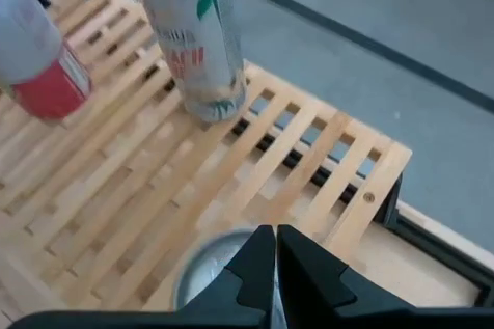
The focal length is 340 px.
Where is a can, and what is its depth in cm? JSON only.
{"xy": [193, 25], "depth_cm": 19.7}
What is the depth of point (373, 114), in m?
1.447
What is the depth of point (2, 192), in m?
0.279
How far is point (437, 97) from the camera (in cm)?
147.0
